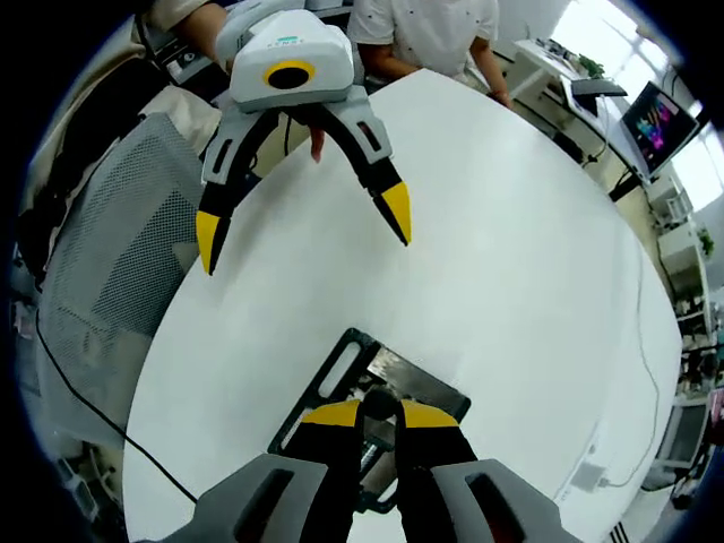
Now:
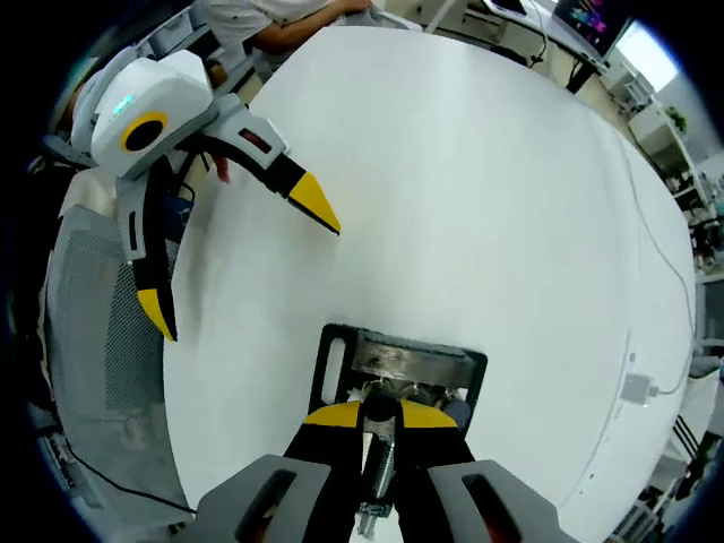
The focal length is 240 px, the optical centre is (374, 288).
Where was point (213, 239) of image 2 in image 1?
[277, 207]
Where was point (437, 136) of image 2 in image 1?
[495, 207]
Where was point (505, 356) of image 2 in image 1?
[485, 408]
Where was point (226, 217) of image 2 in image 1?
[298, 195]
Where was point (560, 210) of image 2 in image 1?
[571, 305]
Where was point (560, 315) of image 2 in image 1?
[541, 390]
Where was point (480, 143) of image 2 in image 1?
[527, 225]
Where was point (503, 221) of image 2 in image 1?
[523, 296]
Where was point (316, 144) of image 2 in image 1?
[398, 171]
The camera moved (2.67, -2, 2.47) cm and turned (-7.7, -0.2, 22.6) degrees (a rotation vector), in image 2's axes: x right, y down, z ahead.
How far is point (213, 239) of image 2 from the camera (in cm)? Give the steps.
Same point in image 1: (277, 207)
Lens distortion: too large to triangulate
Depth by eye: about 19.2 cm
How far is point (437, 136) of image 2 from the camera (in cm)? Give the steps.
Same point in image 1: (495, 207)
Lens distortion: too large to triangulate
Depth by eye: about 20.5 cm
